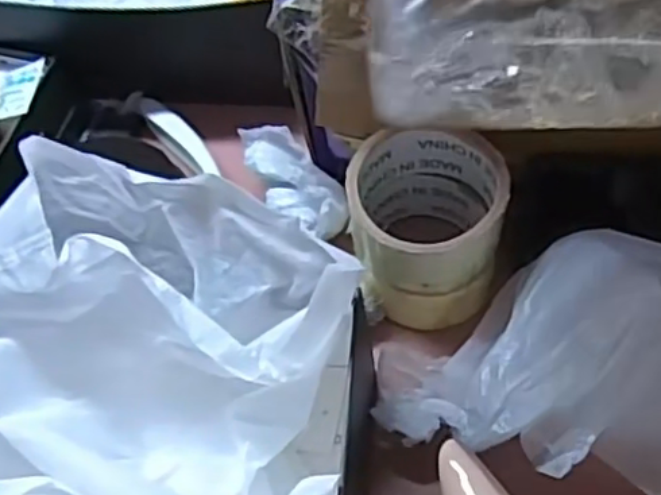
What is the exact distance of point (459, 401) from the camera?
41.1 centimetres

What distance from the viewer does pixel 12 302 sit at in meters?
0.37

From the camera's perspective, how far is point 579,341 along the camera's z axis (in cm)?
34.3

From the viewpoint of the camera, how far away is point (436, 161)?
46.2 centimetres

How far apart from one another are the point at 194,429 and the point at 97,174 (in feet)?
0.44

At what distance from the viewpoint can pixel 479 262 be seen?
41.9cm

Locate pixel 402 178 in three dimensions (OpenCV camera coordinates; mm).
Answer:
(45, -41, 480)

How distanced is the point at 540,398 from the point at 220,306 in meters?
0.15

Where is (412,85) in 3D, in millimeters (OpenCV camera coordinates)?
(28, -53, 264)

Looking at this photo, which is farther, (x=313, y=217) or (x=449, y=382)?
(x=313, y=217)

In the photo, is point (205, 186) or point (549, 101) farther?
point (205, 186)

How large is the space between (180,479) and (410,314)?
154 mm

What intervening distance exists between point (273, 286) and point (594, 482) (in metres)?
0.20

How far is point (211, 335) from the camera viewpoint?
1.151 ft

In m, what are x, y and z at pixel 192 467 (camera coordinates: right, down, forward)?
(-0.061, 0.099, 0.368)

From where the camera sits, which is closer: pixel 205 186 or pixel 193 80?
pixel 205 186

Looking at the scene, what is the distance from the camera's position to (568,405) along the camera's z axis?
34.3cm

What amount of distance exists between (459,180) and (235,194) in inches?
6.00

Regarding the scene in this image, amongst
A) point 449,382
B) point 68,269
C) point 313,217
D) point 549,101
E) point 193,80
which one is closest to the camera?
point 549,101

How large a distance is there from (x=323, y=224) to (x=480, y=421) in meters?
0.15

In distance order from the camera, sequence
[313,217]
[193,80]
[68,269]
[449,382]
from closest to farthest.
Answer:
[68,269]
[449,382]
[313,217]
[193,80]

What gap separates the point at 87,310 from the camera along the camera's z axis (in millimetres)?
385

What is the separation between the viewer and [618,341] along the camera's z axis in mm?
325
